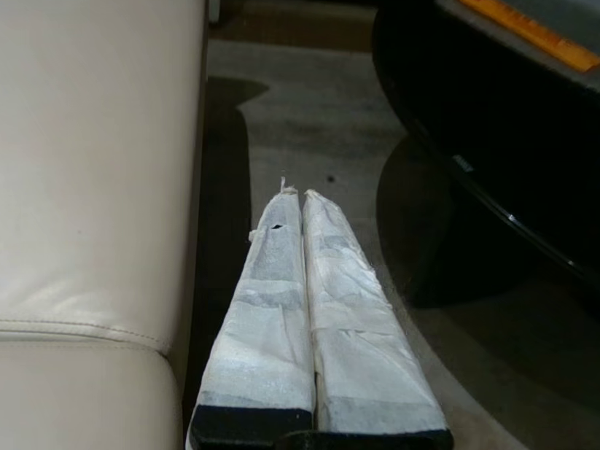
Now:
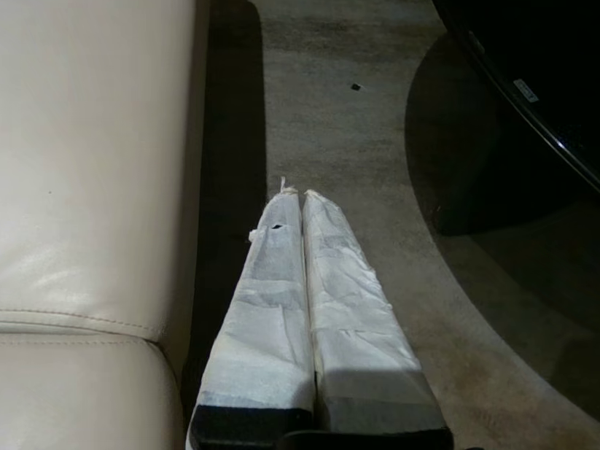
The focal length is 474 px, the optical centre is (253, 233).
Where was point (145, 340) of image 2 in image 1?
[156, 351]
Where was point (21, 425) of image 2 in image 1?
[49, 412]
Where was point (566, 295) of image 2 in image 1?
[534, 362]
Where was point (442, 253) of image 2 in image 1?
[416, 323]
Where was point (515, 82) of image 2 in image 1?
[454, 157]
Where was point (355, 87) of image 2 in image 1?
[330, 178]
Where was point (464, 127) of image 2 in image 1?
[428, 212]
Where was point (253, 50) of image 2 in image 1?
[239, 147]
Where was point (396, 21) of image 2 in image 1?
[364, 125]
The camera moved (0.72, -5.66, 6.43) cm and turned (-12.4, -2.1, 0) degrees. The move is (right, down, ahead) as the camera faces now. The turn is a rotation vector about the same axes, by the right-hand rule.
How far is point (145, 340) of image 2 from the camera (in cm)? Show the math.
In image 1: (156, 351)
Lens distortion: small
Without the rotation = (156, 351) rotated by (12.4, 2.1, 0) degrees = (177, 246)
Parallax in y = 246 − 340 = -94 px
Pixels from centre = 246 − 233 = 13 px
Depth = (focal length × move down − pixels from centre × move ahead) ÷ parallax = (474 × (-5.66) − 13 × 6.43) ÷ (-94) = (-2682.84 − 83.59) ÷ (-94) = -2766.43 ÷ (-94) = 29.4 cm
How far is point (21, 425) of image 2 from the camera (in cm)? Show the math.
In image 1: (49, 412)
Lens distortion: small
Without the rotation = (49, 412) rotated by (12.4, 2.1, 0) degrees = (80, 300)
Parallax in y = 300 − 425 = -125 px
Pixels from centre = 300 − 233 = 67 px
Depth = (focal length × move down − pixels from centre × move ahead) ÷ parallax = (474 × (-5.66) − 67 × 6.43) ÷ (-125) = (-2682.84 − 430.81) ÷ (-125) = -3113.65 ÷ (-125) = 24.9 cm
